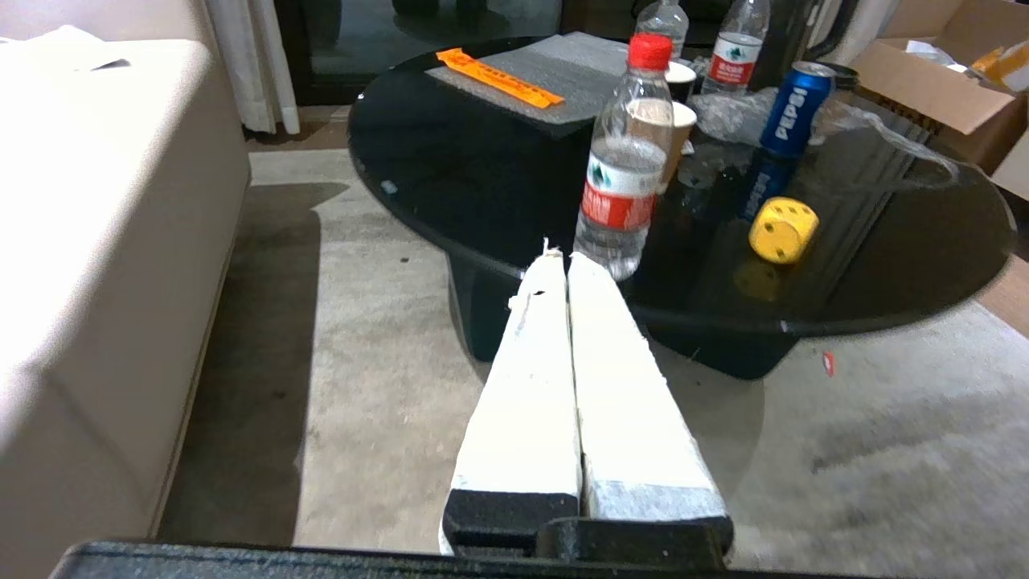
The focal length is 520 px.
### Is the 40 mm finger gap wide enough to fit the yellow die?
no

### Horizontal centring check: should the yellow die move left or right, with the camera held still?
left

